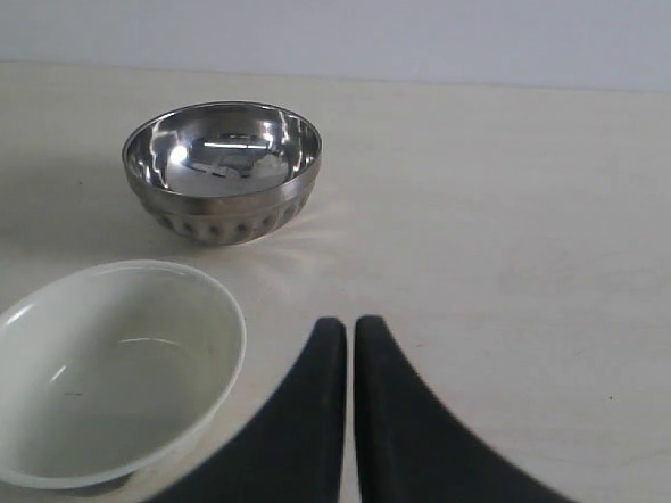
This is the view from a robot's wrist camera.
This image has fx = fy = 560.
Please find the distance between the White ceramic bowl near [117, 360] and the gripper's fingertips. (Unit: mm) 239 mm
